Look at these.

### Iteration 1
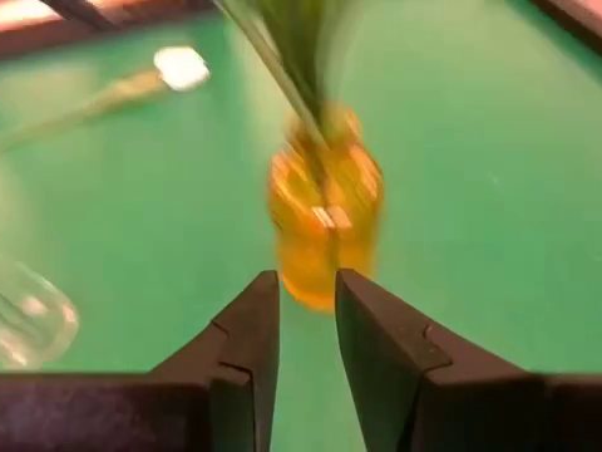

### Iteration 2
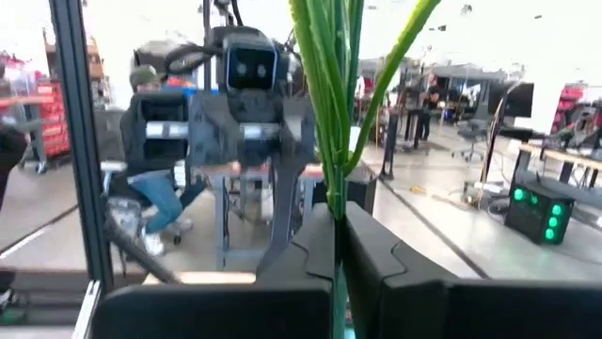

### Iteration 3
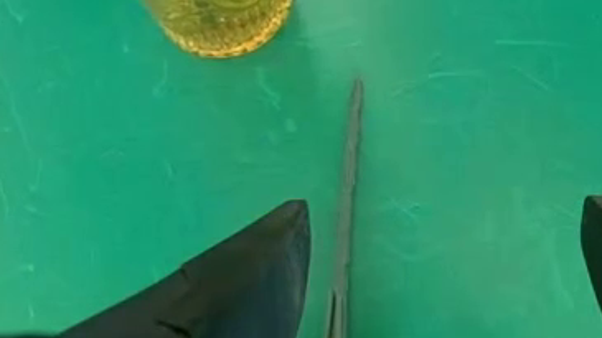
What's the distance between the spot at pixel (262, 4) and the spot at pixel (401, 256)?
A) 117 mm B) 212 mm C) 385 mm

A) 117 mm

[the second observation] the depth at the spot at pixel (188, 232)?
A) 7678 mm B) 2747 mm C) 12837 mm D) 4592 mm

B) 2747 mm

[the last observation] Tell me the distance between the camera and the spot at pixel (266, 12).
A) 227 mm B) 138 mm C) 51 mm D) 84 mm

A) 227 mm

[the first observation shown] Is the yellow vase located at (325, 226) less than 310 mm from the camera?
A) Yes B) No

A) Yes

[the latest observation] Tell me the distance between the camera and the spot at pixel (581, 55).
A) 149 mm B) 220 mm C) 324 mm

B) 220 mm

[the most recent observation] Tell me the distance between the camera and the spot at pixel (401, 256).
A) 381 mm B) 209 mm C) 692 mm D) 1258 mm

B) 209 mm

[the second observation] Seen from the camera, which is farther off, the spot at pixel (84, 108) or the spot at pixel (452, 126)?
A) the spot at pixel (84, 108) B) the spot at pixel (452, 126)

B) the spot at pixel (452, 126)

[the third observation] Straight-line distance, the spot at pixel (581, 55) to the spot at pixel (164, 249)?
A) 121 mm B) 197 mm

B) 197 mm

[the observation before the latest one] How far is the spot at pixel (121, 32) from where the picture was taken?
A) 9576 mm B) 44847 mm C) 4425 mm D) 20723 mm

C) 4425 mm

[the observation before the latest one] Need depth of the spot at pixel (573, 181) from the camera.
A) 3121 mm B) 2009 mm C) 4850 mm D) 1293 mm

A) 3121 mm

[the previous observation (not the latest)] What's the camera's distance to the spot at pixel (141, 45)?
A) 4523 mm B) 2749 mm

A) 4523 mm

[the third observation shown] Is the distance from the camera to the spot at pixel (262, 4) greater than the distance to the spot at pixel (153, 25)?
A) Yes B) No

B) No

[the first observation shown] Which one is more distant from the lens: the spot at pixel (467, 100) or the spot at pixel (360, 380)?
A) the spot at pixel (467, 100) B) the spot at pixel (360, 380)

A) the spot at pixel (467, 100)

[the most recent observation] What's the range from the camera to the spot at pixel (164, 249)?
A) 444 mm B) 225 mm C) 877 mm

B) 225 mm

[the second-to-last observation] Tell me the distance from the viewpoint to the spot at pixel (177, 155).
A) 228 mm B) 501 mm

A) 228 mm

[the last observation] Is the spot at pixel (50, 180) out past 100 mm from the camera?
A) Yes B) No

A) Yes

